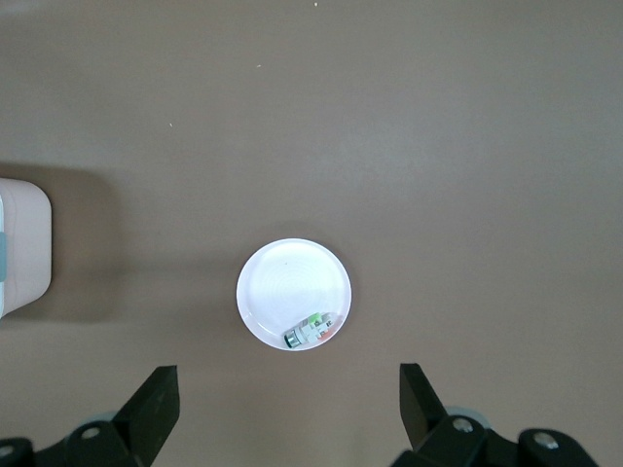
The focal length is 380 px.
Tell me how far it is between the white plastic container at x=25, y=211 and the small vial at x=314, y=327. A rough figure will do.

~18 in

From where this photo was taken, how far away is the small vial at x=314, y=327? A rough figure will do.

~23 in

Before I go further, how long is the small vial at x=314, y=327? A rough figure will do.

~4 in

